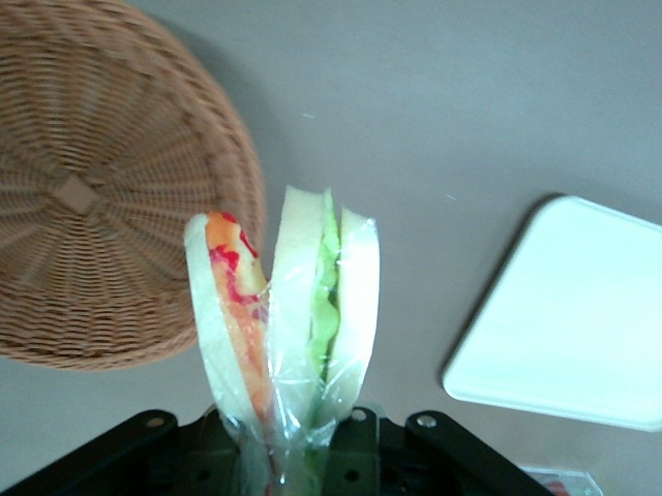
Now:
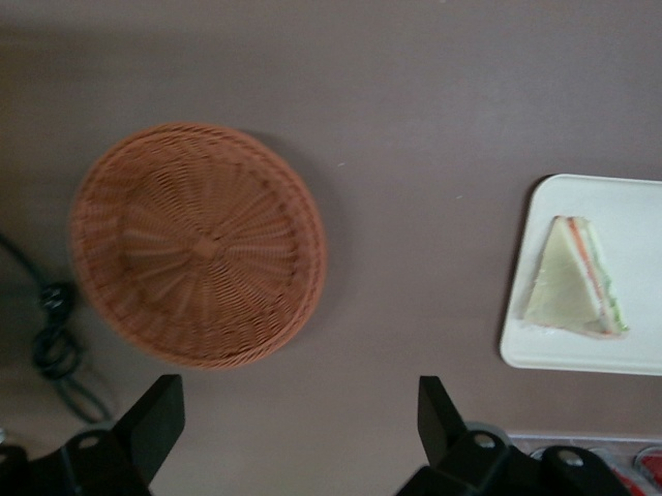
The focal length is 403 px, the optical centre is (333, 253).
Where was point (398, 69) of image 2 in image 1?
out of view
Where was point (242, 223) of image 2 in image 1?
[142, 171]
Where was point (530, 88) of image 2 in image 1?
[578, 76]
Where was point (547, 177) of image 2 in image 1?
[556, 196]
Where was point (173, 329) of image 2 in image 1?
[10, 302]
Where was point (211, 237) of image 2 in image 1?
[87, 181]
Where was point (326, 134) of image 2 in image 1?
[295, 65]
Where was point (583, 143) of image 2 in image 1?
[610, 164]
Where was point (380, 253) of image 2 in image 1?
hidden
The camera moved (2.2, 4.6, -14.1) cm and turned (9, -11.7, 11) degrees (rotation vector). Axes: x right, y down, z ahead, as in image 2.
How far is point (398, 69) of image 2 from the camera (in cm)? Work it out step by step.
Same point in image 1: out of view, so can't triangulate
Estimated depth: about 45.0 cm
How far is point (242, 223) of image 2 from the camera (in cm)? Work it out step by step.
Same point in image 1: (142, 171)
Lens distortion: small
Corrected for the turn = (142, 171) rotated by (-9, 11.7, -11) degrees = (231, 266)
Shift in y = 266 - 223 = 43 px
Pixels from centre = 266 - 253 = 13 px
Depth = (focal length * move down - pixels from centre * move ahead) / shift = (403 * 4.6 - 13 * (-14.1)) / 43 = (1853.8 - (-183.3)) / 43 = 2037.1 / 43 = 47.4 cm
